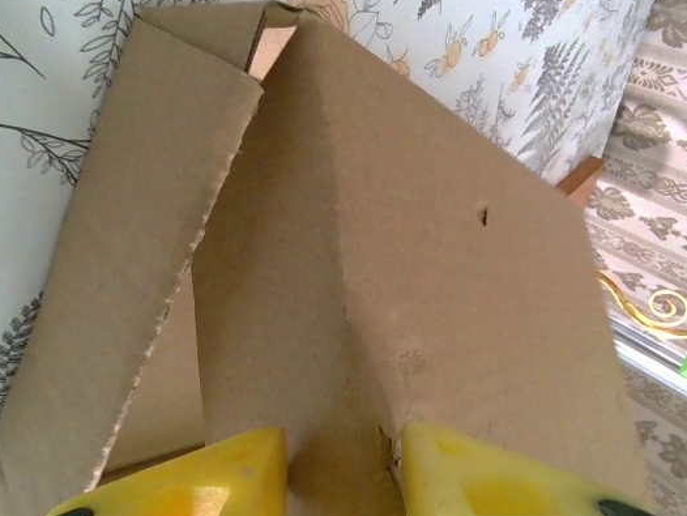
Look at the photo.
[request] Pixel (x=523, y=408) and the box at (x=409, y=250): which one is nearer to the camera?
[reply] When pixel (x=523, y=408) and the box at (x=409, y=250) are compared by distance to the camera, the closer is the box at (x=409, y=250).
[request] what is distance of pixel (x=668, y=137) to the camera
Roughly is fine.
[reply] Pixel (x=668, y=137) appears at a camera distance of 57 cm.
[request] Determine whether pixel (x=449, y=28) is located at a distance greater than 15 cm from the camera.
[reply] Yes
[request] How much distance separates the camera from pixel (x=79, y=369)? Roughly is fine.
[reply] The camera is separated from pixel (x=79, y=369) by 13 cm.
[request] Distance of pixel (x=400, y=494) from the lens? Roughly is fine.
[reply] Looking through the camera, pixel (x=400, y=494) is about 9 cm away.
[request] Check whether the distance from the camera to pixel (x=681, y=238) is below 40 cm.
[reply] No
